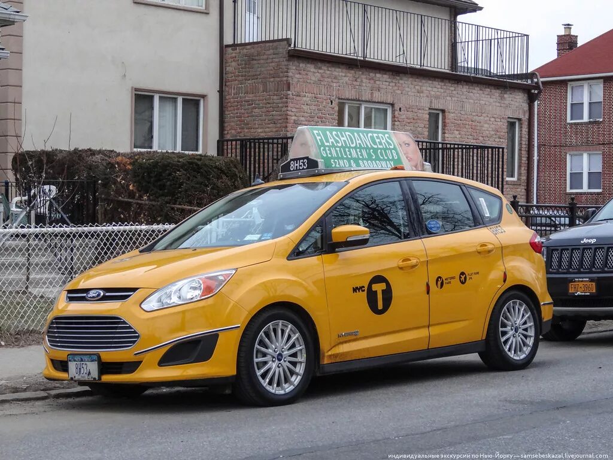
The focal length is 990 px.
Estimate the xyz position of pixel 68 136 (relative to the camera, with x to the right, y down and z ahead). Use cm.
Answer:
(-454, -177, 1881)

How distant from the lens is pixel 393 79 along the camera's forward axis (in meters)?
21.2

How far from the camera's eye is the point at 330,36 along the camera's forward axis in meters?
22.6

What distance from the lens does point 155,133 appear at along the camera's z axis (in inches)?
789

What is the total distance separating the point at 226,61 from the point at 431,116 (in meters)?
4.94

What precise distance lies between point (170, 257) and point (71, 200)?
840 cm

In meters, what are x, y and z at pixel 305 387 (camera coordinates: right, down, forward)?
(-0.01, 1.19, 7.46)

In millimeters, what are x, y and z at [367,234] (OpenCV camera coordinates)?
(476, 35, 7734)

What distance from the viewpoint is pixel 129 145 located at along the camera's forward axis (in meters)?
19.6

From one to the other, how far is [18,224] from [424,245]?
809 centimetres

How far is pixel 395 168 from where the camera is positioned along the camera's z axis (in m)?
8.97

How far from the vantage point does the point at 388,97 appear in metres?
21.1

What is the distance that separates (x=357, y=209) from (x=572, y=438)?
2.74m

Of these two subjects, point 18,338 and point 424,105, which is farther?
point 424,105

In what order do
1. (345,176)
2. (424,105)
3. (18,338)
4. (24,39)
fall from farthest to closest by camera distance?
(424,105), (24,39), (18,338), (345,176)

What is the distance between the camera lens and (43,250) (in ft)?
39.0

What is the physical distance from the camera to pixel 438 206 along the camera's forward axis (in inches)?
344

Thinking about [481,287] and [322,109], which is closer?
[481,287]

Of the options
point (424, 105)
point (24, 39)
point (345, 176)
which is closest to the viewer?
point (345, 176)

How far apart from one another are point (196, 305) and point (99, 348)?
0.80m

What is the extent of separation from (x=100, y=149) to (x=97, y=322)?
10.8 m

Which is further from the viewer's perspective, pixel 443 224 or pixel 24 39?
pixel 24 39

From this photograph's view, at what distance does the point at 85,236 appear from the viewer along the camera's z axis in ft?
44.4
